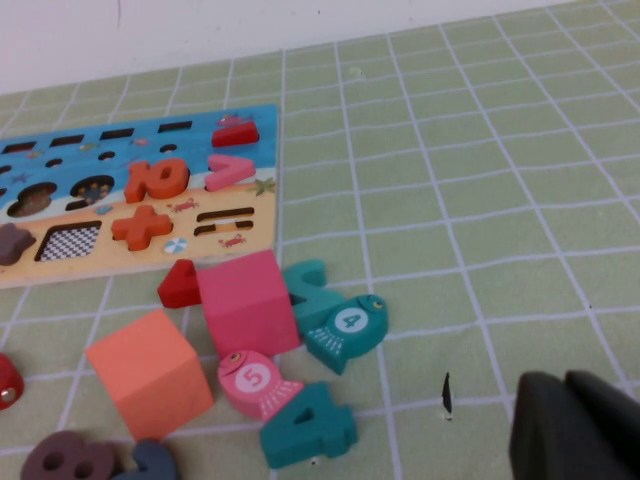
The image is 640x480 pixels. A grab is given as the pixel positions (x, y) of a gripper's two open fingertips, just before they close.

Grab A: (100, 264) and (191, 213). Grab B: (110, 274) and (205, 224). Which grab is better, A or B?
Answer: A

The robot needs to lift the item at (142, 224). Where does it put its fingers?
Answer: [[103, 240], [185, 222]]

